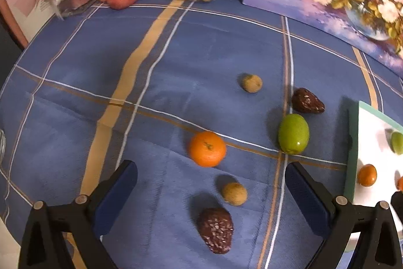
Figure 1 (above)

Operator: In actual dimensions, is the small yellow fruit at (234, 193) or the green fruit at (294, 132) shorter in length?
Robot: The small yellow fruit.
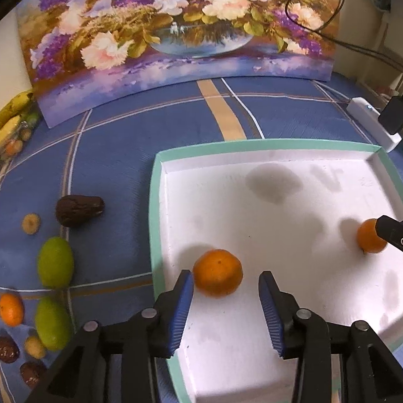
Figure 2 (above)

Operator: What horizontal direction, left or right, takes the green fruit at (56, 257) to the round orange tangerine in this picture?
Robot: Right.
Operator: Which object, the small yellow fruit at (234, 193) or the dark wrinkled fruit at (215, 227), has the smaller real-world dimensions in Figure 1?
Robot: The small yellow fruit.
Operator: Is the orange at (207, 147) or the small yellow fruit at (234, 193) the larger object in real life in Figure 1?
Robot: The orange.
